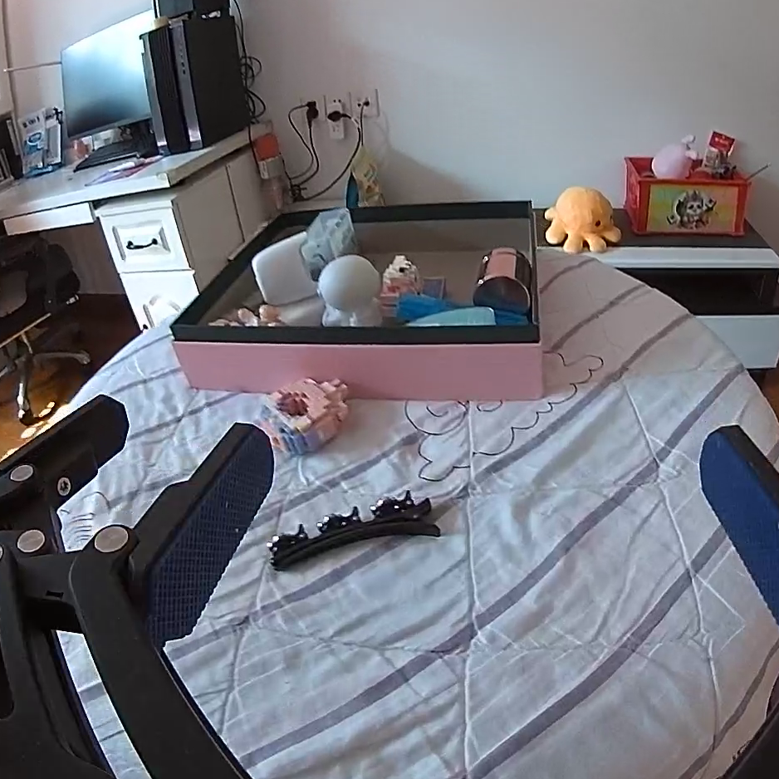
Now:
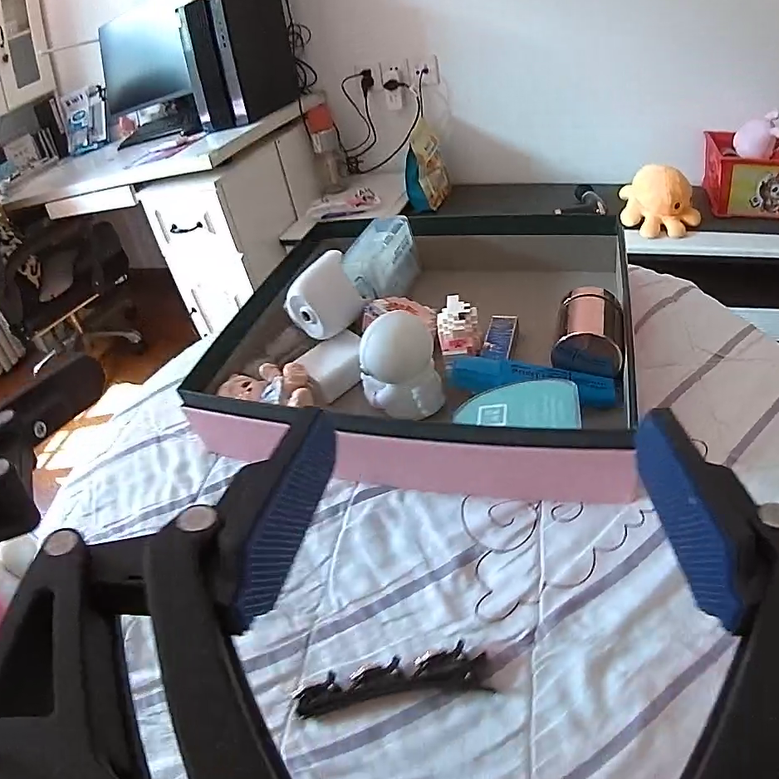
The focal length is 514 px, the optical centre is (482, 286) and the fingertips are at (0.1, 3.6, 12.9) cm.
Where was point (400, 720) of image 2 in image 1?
[360, 561]
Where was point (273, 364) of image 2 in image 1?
[249, 310]
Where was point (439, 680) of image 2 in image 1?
[391, 524]
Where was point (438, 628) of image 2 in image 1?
[389, 490]
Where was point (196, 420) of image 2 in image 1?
[184, 354]
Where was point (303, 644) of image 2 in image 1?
[277, 512]
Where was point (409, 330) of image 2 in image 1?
[359, 269]
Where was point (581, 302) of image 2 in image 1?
[497, 257]
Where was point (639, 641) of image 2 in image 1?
[554, 490]
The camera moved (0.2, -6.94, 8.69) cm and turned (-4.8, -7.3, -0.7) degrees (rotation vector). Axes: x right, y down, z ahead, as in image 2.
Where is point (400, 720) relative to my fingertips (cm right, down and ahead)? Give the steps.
Match in image 1: (360, 561)
Lens distortion: too large to triangulate
Depth ≈ 16.3 cm
Right of the camera ≈ -3.6 cm
Down from the camera ≈ 19.1 cm
From the fingertips = (right, down, depth) − fingertips = (-3.6, 19.1, 16.3) − (0.1, 3.6, 12.9) = (-3.7, 15.5, 3.4) cm
Is that point where the fingertips would close? no
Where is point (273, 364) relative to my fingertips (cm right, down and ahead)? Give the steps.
Match in image 1: (249, 310)
Lens distortion: large, but it has little effect on this depth
With the camera's turn undone = (249, 310) rotated by (4.8, 7.3, 0.7) degrees = (324, 264)
Disparity in y = 264 − 364 = -100 px
Pixels from centre = 264 − 286 = -22 px
Depth = (focal length × move down − pixels from centre × move ahead) ÷ disparity = (514 × (-6.94) − (-22) × 8.69) ÷ (-100) = (-3567.16 − (-191.18)) ÷ (-100) = -3375.98 ÷ (-100) = 33.8 cm
Right of the camera ≈ -14.7 cm
Down from the camera ≈ 5.5 cm
From the fingertips = (right, down, depth) − fingertips = (-14.7, 5.5, 33.8) − (0.1, 3.6, 12.9) = (-14.8, 1.9, 20.9) cm
Is that point where the fingertips would close? no
